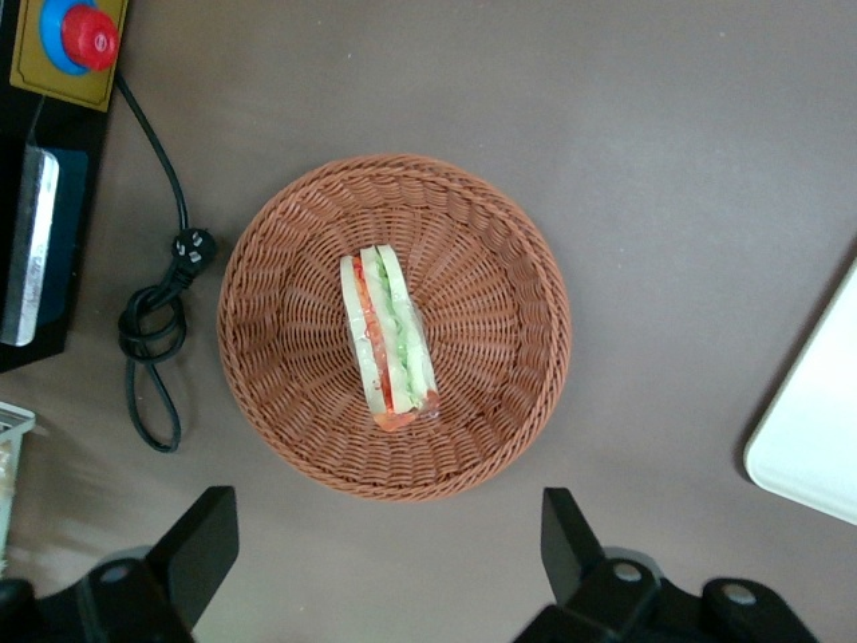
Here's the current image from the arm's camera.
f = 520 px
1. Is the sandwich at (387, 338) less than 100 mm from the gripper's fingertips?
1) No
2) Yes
1
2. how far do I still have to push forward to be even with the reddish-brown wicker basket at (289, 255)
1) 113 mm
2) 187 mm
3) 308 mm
3
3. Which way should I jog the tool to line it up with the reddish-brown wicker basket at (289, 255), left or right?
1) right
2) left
2
